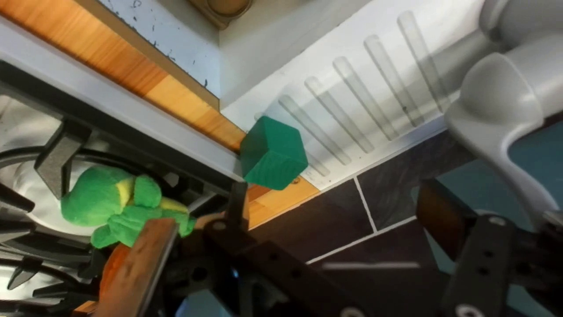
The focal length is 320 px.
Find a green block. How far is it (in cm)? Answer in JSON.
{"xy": [273, 154], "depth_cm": 17.4}
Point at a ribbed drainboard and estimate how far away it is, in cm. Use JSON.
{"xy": [358, 101], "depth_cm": 19.0}
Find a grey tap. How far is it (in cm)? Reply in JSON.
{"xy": [494, 84], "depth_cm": 12.6}
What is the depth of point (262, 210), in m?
0.267
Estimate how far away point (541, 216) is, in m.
0.115
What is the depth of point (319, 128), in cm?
20.3
